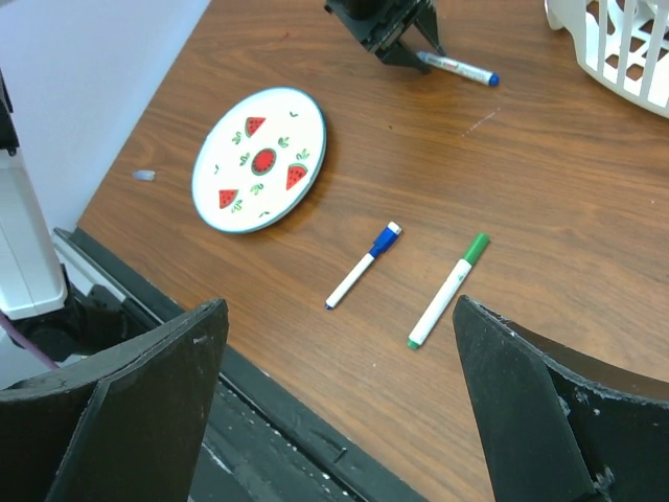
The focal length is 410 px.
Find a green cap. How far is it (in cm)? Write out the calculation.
Position in the image: (479, 243)
Edge pixels: (467, 261), (485, 235)
Size in pixels = √((485 - 467)² + (261 - 235)²) = 32 px
Physical size ≈ 2.9 cm
Depth = focal length · physical size / size in pixels = 410 · 2.9 / 32 = 37.2 cm
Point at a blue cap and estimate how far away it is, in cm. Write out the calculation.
Position in the image: (391, 232)
Edge pixels: (373, 255), (397, 225)
Size in pixels = √((397 - 373)² + (255 - 225)²) = 38 px
Physical size ≈ 3.9 cm
Depth = focal length · physical size / size in pixels = 410 · 3.9 / 38 = 42.1 cm
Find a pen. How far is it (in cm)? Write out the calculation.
Position in the image: (446, 292)
Edge pixels: (410, 348), (484, 234)
Size in pixels = √((484 - 410)² + (348 - 234)²) = 136 px
Physical size ≈ 12.3 cm
Depth = focal length · physical size / size in pixels = 410 · 12.3 / 136 = 37.1 cm
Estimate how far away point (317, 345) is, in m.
0.424
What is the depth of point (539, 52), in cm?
41.6
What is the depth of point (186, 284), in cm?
53.7
